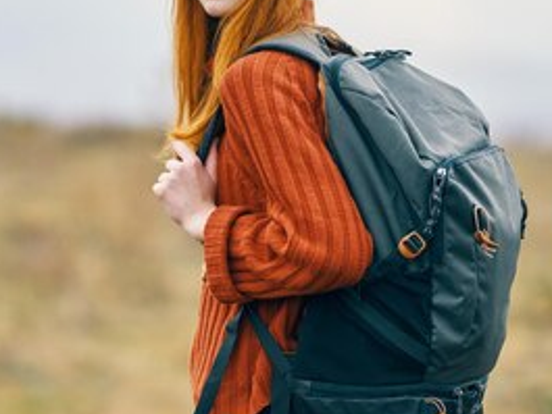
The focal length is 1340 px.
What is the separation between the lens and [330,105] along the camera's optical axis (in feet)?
7.58

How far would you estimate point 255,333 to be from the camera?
2.45m

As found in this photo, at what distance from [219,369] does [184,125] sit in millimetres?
484

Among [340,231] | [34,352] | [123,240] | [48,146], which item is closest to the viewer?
[340,231]

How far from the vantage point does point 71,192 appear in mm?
14365

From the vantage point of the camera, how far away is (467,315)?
92.1 inches

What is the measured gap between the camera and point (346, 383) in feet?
7.76

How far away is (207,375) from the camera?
8.07 ft

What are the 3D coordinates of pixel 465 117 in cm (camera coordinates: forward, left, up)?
(257, -36, 17)

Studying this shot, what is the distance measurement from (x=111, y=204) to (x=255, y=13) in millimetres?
10811

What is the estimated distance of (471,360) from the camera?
2401 mm

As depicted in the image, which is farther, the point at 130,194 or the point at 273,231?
the point at 130,194

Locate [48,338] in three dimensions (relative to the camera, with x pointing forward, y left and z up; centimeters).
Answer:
(987, 169, -97)

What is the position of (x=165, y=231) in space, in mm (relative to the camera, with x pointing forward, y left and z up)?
(13450, 1108, -250)

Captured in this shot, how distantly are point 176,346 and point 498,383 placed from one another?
2.66 m

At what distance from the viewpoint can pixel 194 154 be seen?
2.48 metres

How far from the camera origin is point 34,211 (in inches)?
536

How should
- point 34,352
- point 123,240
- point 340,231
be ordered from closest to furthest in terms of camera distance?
point 340,231
point 34,352
point 123,240

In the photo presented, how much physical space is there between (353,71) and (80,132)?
53.7 ft

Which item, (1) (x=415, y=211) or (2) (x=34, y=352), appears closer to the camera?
(1) (x=415, y=211)

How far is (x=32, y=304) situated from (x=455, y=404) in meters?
8.93

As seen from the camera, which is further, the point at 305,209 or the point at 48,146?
the point at 48,146

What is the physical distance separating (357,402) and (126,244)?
10.0 meters
